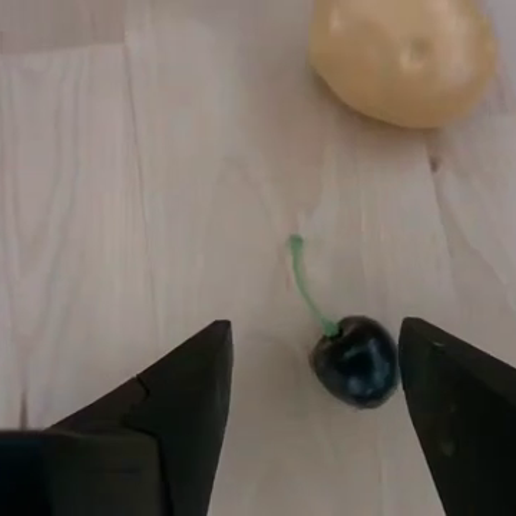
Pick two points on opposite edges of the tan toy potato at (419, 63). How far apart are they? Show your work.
True size ≈ 5.3 cm
Opposite edges: (311, 63), (495, 63)
Apparent size = 495 - 311 = 184 px
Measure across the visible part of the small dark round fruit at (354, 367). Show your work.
True size ≈ 2.3 cm
Opposite edges: (331, 392), (388, 334)
Apparent size = √((388 - 331)² + (392 - 334)²) = 81 px
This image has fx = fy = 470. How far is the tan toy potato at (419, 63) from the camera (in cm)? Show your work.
Distance = focal length · true size / apparent size = 470 · 5.3 / 184 = 13.5 cm
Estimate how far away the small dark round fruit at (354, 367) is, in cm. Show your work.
Distance = focal length · true size / apparent size = 470 · 2.3 / 81 = 13.3 cm
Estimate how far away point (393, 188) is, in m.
0.15
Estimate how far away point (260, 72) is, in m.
0.16
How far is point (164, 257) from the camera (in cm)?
14.4
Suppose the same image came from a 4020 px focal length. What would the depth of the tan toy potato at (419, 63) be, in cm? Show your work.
Distance = focal length · true size / apparent size = 4020 · 5.3 / 184 = 115.8 cm
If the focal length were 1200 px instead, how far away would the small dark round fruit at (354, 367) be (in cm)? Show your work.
Distance = focal length · true size / apparent size = 1200 · 2.3 / 81 = 34.1 cm
